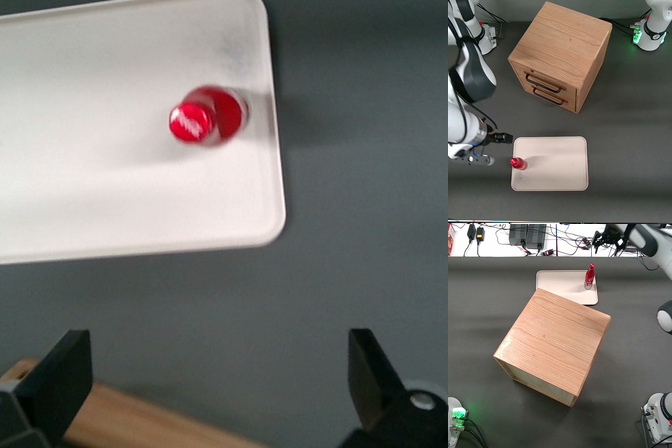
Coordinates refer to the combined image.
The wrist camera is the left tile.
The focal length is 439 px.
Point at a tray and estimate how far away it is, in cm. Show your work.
Pixel: (55, 142)
Endpoints: (85, 5), (120, 255)
Apparent size = sqrt((120 - 85)^2 + (255 - 5)^2) = 252 px
Real size: about 27.1 cm
Depth = focal length * real size / apparent size = 439 * 27.1 / 252 = 47.2 cm
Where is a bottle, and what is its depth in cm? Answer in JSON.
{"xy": [204, 117], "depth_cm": 27.6}
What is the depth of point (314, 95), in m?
0.448
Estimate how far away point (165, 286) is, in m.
0.504
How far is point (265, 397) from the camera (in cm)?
52.6
